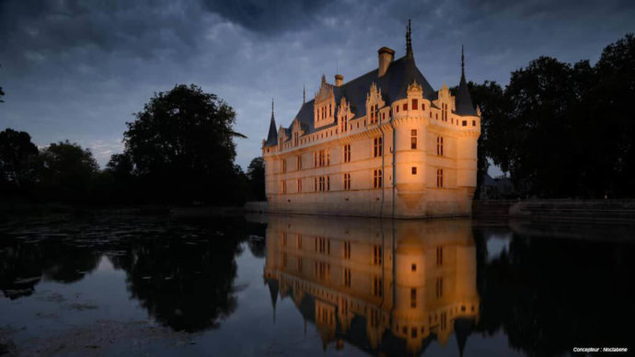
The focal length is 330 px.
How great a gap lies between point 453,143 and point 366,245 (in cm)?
2302

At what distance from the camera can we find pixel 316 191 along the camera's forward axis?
1508 inches

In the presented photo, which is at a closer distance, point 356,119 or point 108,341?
point 108,341

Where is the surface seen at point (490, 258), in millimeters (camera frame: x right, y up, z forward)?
(5028, -2320, 9750)

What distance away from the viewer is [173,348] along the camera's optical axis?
12.9 ft

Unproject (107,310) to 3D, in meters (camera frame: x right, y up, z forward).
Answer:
(-3.33, -2.09, 5.30)

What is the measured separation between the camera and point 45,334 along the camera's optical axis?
14.1 feet

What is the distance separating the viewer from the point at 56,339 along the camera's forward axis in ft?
13.7

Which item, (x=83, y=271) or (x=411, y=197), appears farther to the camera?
(x=411, y=197)

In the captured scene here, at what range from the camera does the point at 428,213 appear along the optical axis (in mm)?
29234

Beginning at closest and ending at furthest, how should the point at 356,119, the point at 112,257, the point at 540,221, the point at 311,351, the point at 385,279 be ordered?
1. the point at 311,351
2. the point at 385,279
3. the point at 112,257
4. the point at 540,221
5. the point at 356,119

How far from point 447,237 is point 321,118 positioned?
86.8ft

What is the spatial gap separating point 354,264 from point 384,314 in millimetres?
3863

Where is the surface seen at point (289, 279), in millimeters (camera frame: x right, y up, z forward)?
(-625, -2245, 7453)

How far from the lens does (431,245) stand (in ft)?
41.1

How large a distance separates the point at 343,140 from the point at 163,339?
31.4m

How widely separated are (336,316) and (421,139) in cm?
2478

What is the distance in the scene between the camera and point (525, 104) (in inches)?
1421

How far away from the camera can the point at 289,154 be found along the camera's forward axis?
143 feet

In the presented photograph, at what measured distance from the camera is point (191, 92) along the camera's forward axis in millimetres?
45125

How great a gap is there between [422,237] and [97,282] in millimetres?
12227

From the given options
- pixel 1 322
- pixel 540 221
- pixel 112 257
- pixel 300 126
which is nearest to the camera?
pixel 1 322

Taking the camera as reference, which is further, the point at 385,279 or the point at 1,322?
the point at 385,279
